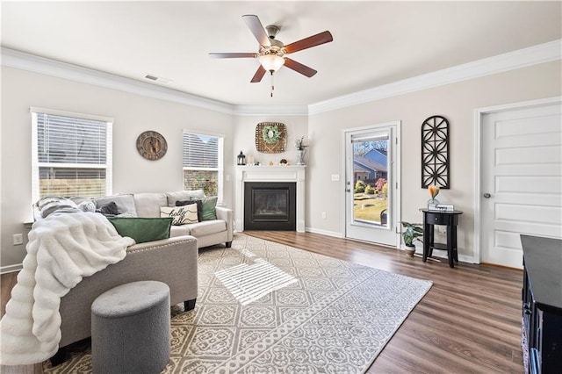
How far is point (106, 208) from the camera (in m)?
3.359
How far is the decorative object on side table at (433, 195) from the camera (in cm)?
365.4
